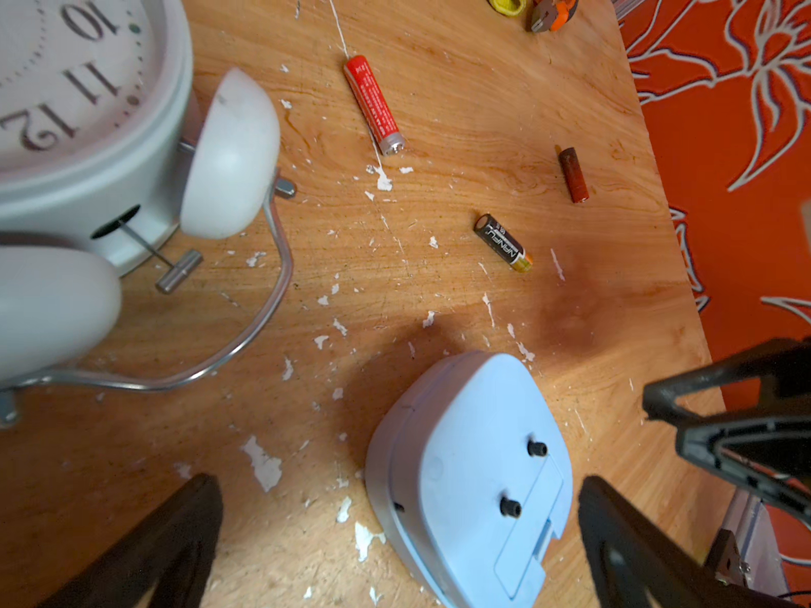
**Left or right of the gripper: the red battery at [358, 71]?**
left

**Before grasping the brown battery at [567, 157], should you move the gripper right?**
yes

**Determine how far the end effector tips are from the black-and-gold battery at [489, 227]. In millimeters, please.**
167 mm

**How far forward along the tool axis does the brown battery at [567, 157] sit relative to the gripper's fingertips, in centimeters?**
28.6 cm

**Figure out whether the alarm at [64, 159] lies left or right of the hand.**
left

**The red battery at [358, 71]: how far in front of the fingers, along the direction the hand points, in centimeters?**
15.0 cm

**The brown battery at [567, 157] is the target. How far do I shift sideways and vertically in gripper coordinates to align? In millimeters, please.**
151 mm right, then 52 mm up

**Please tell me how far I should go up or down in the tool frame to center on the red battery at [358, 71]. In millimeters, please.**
106 mm up

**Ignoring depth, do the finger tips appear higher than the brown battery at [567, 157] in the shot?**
no

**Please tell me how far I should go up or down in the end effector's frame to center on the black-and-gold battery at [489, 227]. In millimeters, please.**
25 mm up

